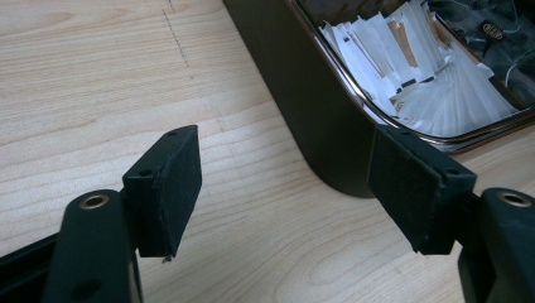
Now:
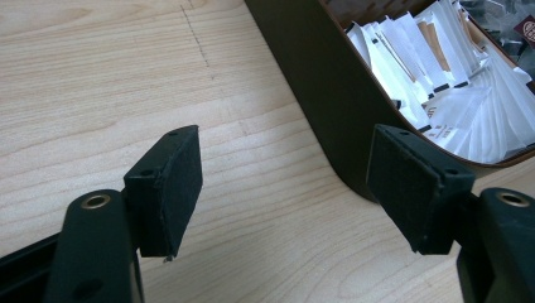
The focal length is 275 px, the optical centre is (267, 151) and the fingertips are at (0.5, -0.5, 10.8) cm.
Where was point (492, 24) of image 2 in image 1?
[459, 24]
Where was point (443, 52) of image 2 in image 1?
[411, 49]
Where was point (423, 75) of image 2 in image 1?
[392, 71]
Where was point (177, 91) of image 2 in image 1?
[157, 90]
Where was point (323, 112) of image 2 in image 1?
[296, 108]
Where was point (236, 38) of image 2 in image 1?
[216, 40]
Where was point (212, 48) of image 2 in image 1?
[192, 50]
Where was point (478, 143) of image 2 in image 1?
[440, 132]
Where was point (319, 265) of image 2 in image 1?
[292, 254]
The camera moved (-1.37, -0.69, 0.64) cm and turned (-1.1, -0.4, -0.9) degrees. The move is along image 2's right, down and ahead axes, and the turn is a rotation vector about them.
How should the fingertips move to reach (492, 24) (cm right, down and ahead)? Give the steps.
Match in image 1: (459, 24)
Lens distortion: small
With the camera's turn undone = (459, 24) rotated by (1.1, 0.4, 0.9) degrees = (466, 20)
Shift in x = 466 - 492 = -26 px
Pixels from centre = 466 - 267 = 199 px
Depth = (focal length * move right - pixels from centre * move ahead) / shift = (275 * (-1.37) - 199 * 0.64) / (-26) = (-376.75 - 127.36) / (-26) = -504.11 / (-26) = 19.4 cm
Right of the camera: about 16.1 cm
Down from the camera: about -9.1 cm
Offset = (right, down, depth) - fingertips = (16.1, -9.1, 19.4) - (0.5, -0.5, 10.8) = (15.6, -8.6, 8.6) cm
Between the fingers? no
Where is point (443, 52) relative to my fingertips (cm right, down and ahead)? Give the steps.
Match in image 1: (411, 49)
Lens distortion: small
With the camera's turn undone = (411, 49) rotated by (1.1, 0.4, 0.9) degrees = (416, 45)
Shift in x = 416 - 443 = -27 px
Pixels from centre = 416 - 267 = 149 px
Depth = (focal length * move right - pixels from centre * move ahead) / shift = (275 * (-1.37) - 149 * 0.64) / (-27) = (-376.75 - 95.36) / (-27) = -472.11 / (-27) = 17.5 cm
Right of the camera = (x - centre x) * depth / focal length = (443 - 267) * 17.5 / 275 = 11.2 cm
Down from the camera = (y - centre y) * depth / focal length = (52 - 151) * 17.5 / 275 = -6.3 cm
Offset = (right, down, depth) - fingertips = (11.2, -6.3, 17.5) - (0.5, -0.5, 10.8) = (10.7, -5.8, 6.7) cm
Between the fingers? no
